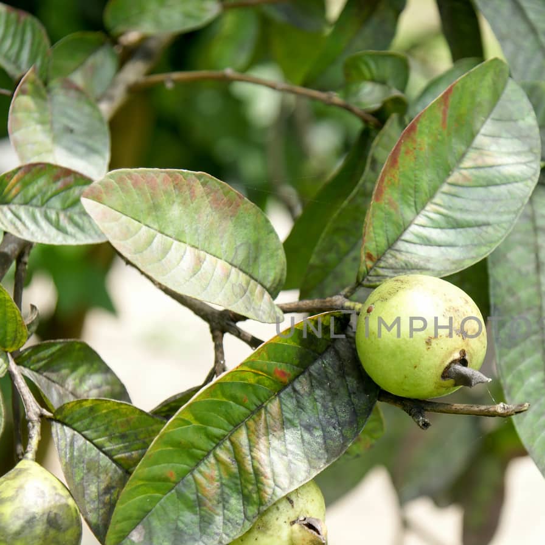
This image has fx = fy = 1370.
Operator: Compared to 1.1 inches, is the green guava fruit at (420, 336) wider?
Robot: Yes
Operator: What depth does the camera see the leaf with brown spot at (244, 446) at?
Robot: ~18.5 inches
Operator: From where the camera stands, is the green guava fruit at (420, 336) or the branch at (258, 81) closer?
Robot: The green guava fruit
